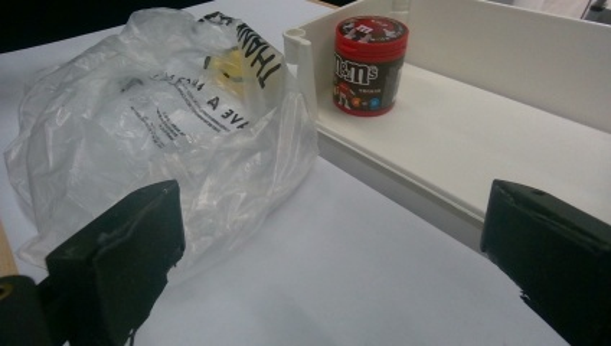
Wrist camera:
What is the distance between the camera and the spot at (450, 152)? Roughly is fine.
272 millimetres
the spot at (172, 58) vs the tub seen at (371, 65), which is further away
The spot at (172, 58)
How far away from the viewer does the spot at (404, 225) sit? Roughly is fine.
221 millimetres
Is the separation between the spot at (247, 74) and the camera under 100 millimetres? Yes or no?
No
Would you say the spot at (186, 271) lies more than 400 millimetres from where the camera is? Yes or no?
No
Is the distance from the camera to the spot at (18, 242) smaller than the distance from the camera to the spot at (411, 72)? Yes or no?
Yes
